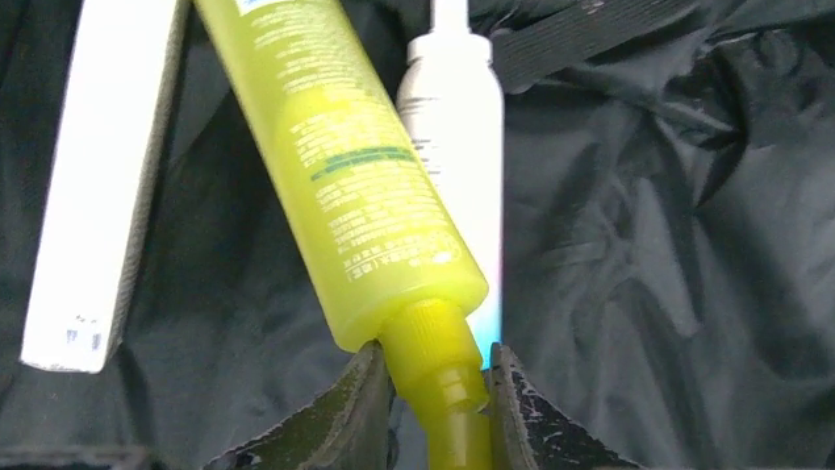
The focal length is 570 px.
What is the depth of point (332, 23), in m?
0.177
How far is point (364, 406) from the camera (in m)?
0.099
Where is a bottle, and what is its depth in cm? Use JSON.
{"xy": [400, 286], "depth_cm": 14.1}
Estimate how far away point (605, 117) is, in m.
0.267
